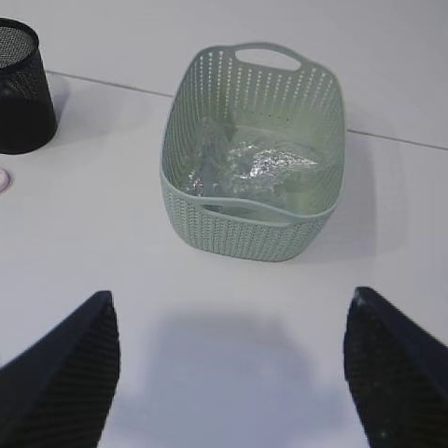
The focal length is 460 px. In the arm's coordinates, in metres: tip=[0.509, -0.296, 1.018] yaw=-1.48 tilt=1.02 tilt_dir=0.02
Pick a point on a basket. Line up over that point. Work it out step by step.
Basket: pixel (257, 225)
Where the gripper would land: (187, 437)
Error right in the image: about 0.047 m
Error up in the image: about 0.139 m
Image right, in the arm's axes = (cos(yaw), sin(yaw)) = (cos(-1.48), sin(-1.48)) = (0.091, -0.996)
Image up, in the arm's axes = (-sin(yaw), cos(yaw)) = (0.996, 0.091)
Move = error right * image right + error up * image up = 0.047 * (0.091, -0.996) + 0.139 * (0.996, 0.091) = (0.143, -0.034) m
Target = tip + move = (0.509, -0.296) + (0.143, -0.034) = (0.652, -0.330) m
Length of the move = sqrt(0.143^2 + (-0.034)^2) = 0.147 m
Lined up before the move (within 0.02 m)? 0.147 >= 0.02, so no
